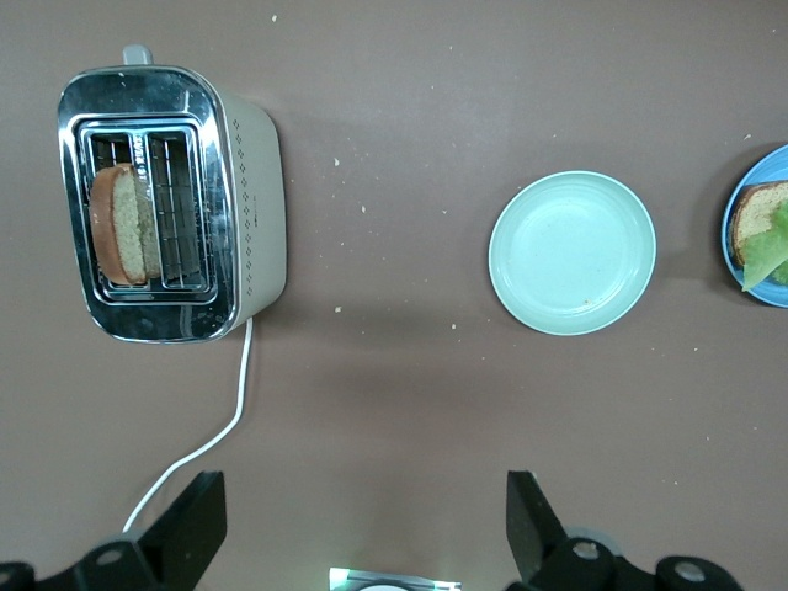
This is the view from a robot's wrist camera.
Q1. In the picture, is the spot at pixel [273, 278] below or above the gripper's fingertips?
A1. above

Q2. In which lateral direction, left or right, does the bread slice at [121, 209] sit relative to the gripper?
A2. left

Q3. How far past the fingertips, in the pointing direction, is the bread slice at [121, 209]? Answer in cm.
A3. 24.3

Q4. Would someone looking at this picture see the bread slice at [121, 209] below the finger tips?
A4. no

